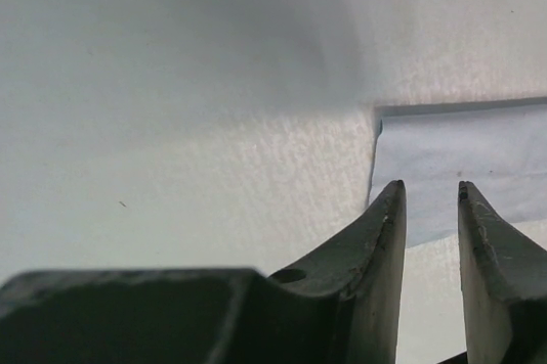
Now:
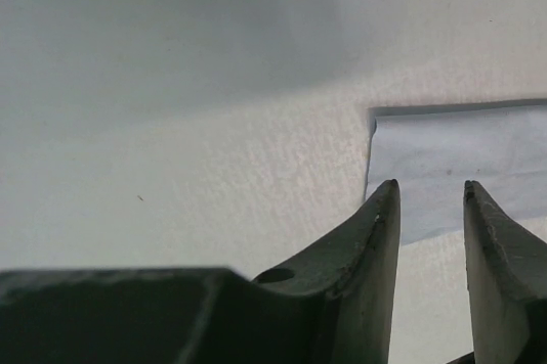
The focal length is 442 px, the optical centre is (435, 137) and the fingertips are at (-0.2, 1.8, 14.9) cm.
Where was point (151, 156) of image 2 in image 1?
[132, 160]
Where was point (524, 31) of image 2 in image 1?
out of view
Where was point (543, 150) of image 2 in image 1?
out of view
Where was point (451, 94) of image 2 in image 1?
[464, 92]
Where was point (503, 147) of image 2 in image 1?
[518, 148]
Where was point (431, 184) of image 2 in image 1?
[440, 186]
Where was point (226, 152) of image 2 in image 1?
[217, 155]
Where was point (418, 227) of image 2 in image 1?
[425, 229]
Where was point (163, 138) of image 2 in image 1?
[145, 141]
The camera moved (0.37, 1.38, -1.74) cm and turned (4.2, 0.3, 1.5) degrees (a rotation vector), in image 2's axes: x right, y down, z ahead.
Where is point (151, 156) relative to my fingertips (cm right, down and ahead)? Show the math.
In image 1: (132, 160)
Lens distortion: small
With the camera's turn undone = (132, 160) rotated by (-4.2, -0.3, -1.5) degrees = (128, 201)
Disparity in y = 201 − 156 = 45 px
Pixels from centre = 201 − 137 = 64 px
Depth = (focal length × move down − pixels from centre × move ahead) / disparity = (442 × 1.38 − 64 × (-1.74)) / 45 = (609.96 − (-111.36)) / 45 = 721.32 / 45 = 16.0 cm
Right of the camera = (x − centre x) × depth / focal length = (151 − 435) × 16.0 / 442 = -10.3 cm
Down from the camera = (y − centre y) × depth / focal length = (156 − 137) × 16.0 / 442 = 0.7 cm
Offset = (right, down, depth) − fingertips = (-10.3, 0.7, 16.0) − (-0.2, 1.8, 14.9) = (-10.1, -1.1, 1.1) cm
Would the fingertips close on that exact spot? no
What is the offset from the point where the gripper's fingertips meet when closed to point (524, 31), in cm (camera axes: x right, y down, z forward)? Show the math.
In image 1: out of view, so can't triangulate
Estimated depth ≈ 19.8 cm
Right of the camera = (x − centre x) × depth / focal length = (524 − 435) × 19.8 / 442 = 4.0 cm
Down from the camera = (y − centre y) × depth / focal length = (31 − 137) × 19.8 / 442 = -4.7 cm
Offset = (right, down, depth) − fingertips = (4.0, -4.7, 19.8) − (-0.2, 1.8, 14.9) = (4.2, -6.5, 4.9) cm
Would the fingertips close on that exact spot? no
